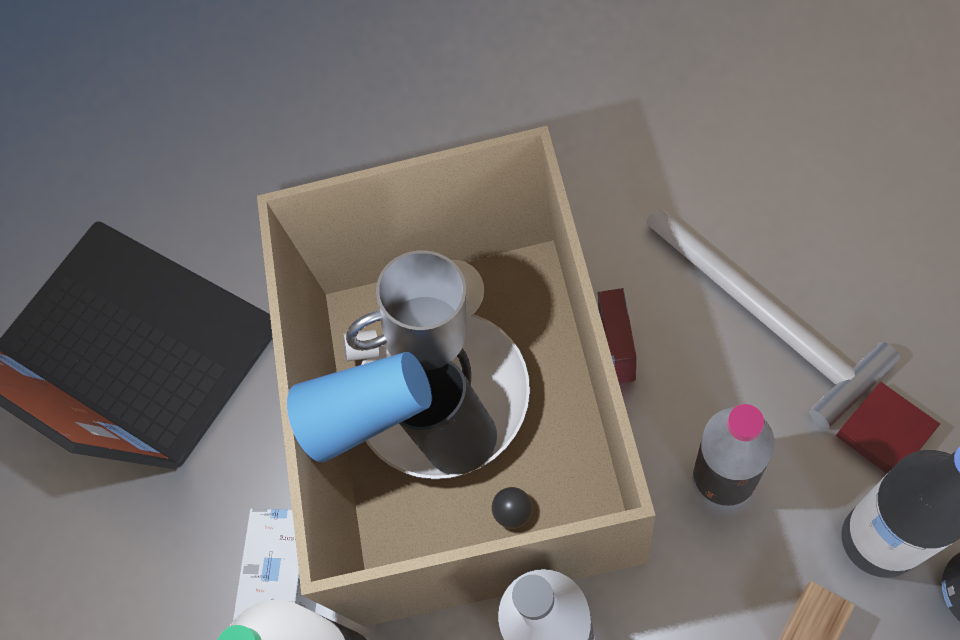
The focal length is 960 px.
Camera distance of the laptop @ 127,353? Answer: approx. 115.2 cm
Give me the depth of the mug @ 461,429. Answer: approx. 93.2 cm
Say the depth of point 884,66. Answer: approx. 119.3 cm
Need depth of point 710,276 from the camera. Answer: approx. 109.2 cm
